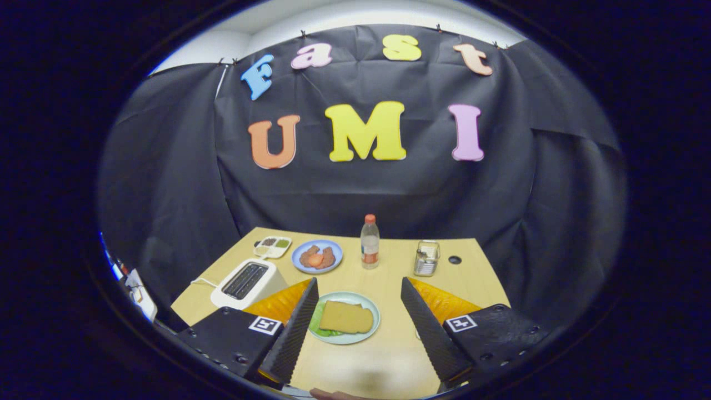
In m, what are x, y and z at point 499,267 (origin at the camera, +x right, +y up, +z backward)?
(0.847, -0.450, -0.773)

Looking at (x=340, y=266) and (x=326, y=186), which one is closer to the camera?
(x=340, y=266)

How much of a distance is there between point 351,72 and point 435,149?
0.59m

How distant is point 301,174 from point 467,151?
2.691 ft

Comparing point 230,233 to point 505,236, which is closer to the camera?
point 505,236

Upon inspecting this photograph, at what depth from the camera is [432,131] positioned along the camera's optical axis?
0.70m

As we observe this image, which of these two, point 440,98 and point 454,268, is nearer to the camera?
point 454,268

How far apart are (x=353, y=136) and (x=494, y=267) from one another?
1180mm

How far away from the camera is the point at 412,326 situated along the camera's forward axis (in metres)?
0.34

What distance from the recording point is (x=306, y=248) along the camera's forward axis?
2.362ft

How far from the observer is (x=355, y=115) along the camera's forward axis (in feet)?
2.38

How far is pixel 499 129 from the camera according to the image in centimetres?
60.1

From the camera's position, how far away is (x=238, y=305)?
24.2 centimetres

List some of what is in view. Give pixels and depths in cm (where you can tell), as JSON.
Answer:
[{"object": "ruffled green leafy greens", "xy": [315, 327], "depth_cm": 33.8}, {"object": "pale wooden table", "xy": [388, 355]}, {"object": "white divided tray", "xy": [273, 246], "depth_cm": 71.1}, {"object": "orange cap", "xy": [370, 219], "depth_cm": 53.7}, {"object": "white two-slot toaster", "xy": [245, 283], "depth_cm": 32.1}, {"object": "round pale-green plate", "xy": [371, 328], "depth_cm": 34.9}]

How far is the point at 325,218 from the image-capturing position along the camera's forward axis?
94.1 cm

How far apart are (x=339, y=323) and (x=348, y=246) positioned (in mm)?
423

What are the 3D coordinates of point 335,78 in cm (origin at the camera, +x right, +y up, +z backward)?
(-12.3, 69.0, -64.2)

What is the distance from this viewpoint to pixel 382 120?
0.72 meters
